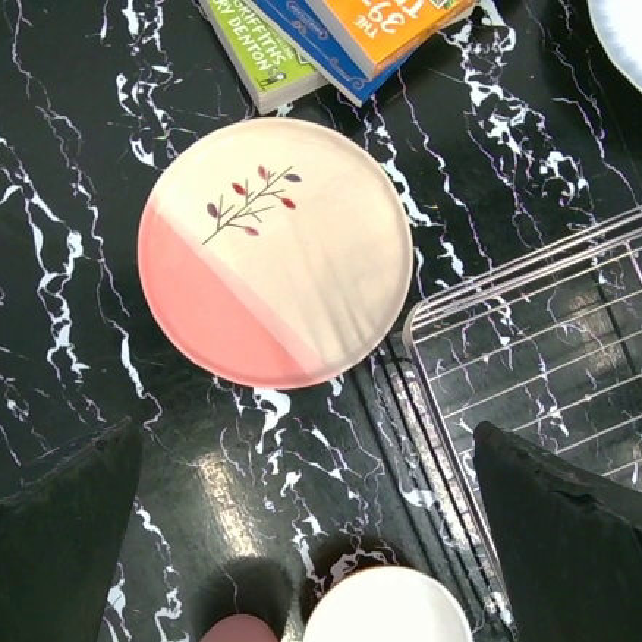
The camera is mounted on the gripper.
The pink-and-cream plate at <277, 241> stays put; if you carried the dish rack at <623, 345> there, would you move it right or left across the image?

left

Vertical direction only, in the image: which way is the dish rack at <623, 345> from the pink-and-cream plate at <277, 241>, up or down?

down

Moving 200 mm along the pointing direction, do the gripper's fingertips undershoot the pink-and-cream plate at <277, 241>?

yes

